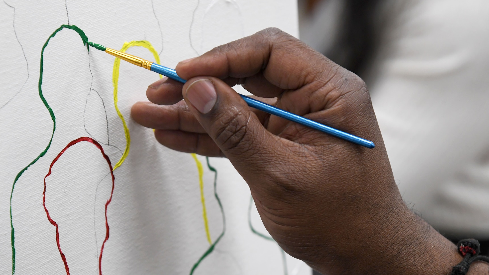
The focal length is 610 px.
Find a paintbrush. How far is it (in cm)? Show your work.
Location: (249, 100)
Edges: (90, 43), (372, 146)
Apparent size = sqrt((372 - 90)^2 + (146 - 43)^2) = 300 px
Actual size ≈ 16.5 cm
Distance = focal length * actual size / apparent size = 610 * 16.5 / 300 = 33.5 cm
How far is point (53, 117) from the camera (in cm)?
31.8
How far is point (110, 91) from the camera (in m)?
0.34
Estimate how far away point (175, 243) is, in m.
0.39
